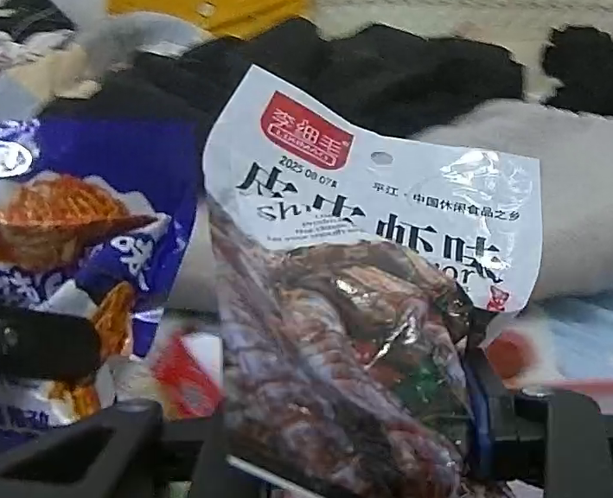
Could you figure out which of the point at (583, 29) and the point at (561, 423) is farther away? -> point at (583, 29)
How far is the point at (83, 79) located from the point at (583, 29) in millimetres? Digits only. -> 1266
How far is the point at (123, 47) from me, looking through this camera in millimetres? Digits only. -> 1459
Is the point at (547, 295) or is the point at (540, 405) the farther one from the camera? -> point at (547, 295)
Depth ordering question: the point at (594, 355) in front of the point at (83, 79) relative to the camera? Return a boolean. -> True
